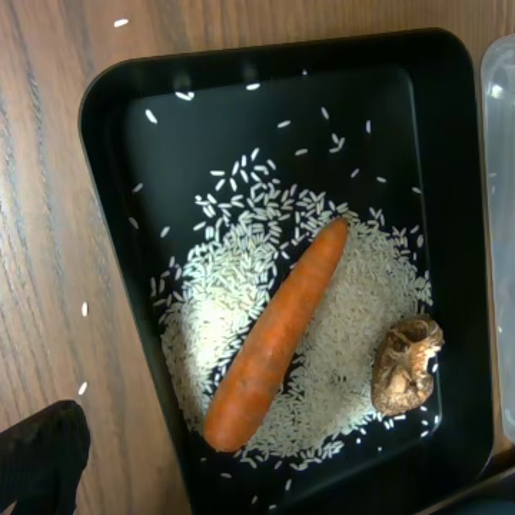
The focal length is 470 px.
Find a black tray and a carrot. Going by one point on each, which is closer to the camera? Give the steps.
Black tray: pixel (392, 79), depth ≈ 25.8 cm
Carrot: pixel (242, 399), depth ≈ 23.4 cm
Comparison: 23.4 < 25.8
Closer to the camera: carrot
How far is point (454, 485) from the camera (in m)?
0.294
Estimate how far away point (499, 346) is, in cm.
33.9
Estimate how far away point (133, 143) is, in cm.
21.2
